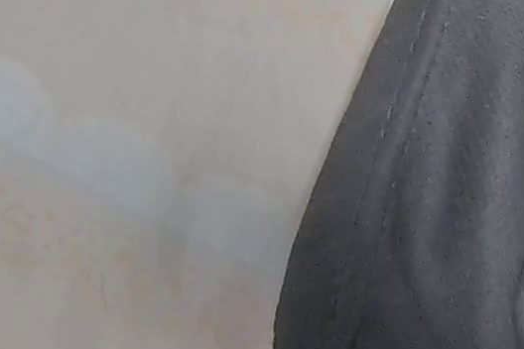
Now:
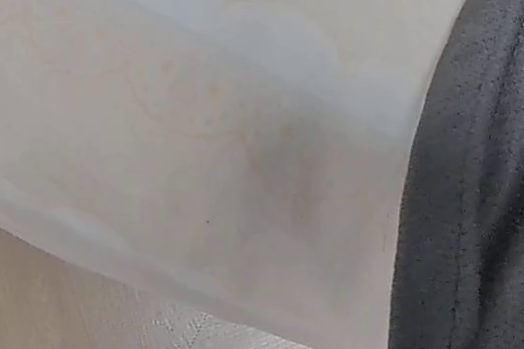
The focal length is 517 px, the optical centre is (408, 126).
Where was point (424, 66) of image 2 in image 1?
[146, 124]
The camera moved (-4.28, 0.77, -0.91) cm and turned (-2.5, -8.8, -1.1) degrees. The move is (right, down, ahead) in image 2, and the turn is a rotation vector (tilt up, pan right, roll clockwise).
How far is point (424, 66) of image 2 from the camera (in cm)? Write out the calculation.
Match in image 1: (146, 124)
Lens distortion: too large to triangulate
Depth ≈ 11.9 cm
